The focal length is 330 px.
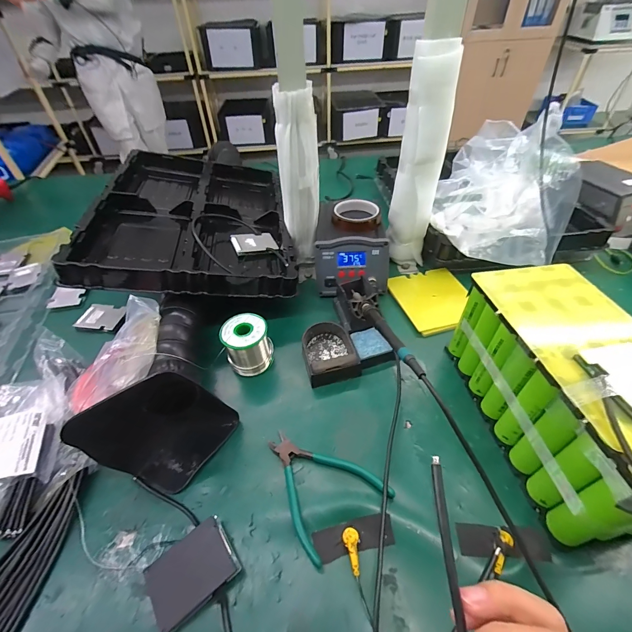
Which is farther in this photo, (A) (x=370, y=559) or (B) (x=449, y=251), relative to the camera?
(B) (x=449, y=251)

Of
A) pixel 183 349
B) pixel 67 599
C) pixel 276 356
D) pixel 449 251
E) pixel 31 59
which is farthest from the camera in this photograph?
pixel 31 59

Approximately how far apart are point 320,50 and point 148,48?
109.7cm

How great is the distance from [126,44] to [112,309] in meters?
1.48

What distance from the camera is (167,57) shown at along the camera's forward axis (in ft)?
6.80

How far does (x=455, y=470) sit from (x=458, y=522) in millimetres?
54

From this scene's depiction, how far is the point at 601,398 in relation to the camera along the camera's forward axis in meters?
0.28

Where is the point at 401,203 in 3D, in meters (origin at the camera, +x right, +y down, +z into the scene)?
(0.157, -0.207, 0.598)

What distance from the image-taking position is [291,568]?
33.2cm

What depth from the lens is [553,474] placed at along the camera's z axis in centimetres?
32.0

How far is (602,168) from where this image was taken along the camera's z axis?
2.600ft

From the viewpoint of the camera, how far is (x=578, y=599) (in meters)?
0.30

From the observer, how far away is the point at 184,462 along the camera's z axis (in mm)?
407

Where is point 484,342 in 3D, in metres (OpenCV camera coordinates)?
(0.213, 0.034, 0.414)

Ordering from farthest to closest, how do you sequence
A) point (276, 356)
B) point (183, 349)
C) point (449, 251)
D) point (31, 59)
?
point (31, 59), point (449, 251), point (276, 356), point (183, 349)

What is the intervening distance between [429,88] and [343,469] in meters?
0.53

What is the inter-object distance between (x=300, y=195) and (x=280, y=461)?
1.371ft

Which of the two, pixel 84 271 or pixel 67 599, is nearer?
pixel 67 599

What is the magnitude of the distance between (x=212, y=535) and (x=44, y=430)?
0.856ft

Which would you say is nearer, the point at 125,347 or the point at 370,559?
the point at 370,559

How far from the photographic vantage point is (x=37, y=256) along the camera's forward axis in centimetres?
71.0

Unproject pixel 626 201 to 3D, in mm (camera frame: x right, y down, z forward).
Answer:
(644, -237, 678)

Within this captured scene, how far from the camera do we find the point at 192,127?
2.45 metres
